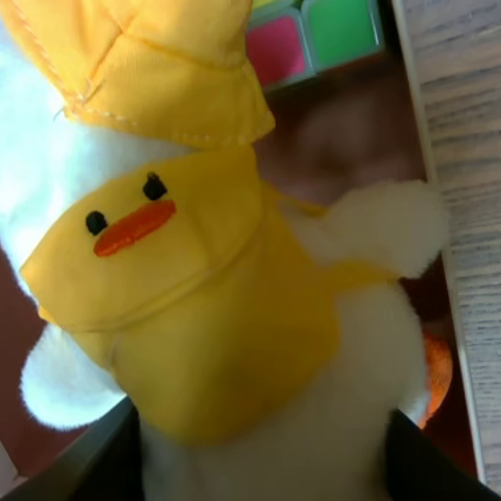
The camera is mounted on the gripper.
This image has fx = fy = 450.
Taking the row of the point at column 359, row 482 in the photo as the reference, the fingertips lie above it.
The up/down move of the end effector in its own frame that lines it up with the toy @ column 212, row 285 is 4 cm up.
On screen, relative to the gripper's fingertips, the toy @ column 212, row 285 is higher.
